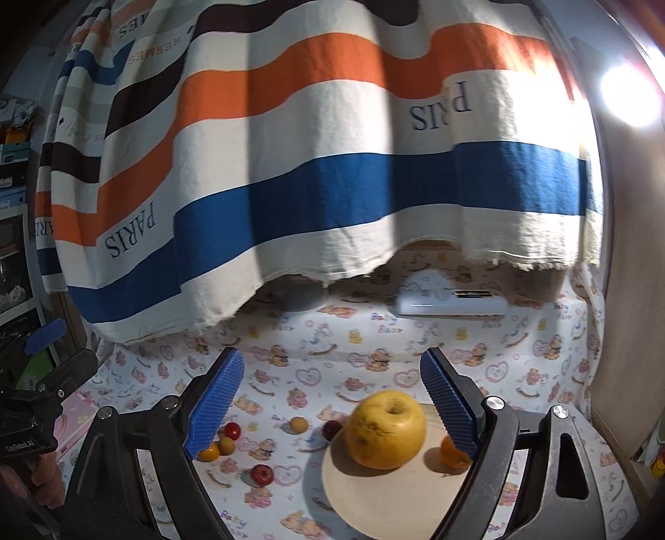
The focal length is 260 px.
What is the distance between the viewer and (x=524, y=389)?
26.0cm

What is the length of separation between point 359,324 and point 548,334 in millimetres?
274

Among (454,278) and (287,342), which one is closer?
(287,342)

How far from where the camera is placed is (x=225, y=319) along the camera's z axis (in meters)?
0.22

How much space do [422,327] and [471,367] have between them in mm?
101

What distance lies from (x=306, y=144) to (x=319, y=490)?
0.34m

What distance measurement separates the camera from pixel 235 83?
0.648 ft

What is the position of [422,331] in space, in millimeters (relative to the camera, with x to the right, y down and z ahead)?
(106, 61, 286)

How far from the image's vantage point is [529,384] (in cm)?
25.7

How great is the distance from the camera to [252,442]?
0.27 meters

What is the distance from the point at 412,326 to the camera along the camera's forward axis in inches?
11.31

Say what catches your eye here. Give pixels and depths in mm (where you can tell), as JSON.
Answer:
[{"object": "pale round plate", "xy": [374, 494], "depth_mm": 188}, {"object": "white remote", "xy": [451, 306], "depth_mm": 269}, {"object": "big yellow fruit", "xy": [386, 430], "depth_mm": 205}, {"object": "small orange", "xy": [452, 452]}, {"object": "bright lamp", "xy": [631, 96]}]

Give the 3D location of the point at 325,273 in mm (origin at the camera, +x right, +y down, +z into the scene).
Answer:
(-6, -6, 233)

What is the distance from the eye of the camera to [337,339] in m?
0.30

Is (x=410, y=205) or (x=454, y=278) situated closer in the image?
(x=410, y=205)

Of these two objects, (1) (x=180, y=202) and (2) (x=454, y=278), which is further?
(2) (x=454, y=278)

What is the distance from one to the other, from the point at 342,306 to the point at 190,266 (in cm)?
19.2

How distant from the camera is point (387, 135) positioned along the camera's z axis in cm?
23.1
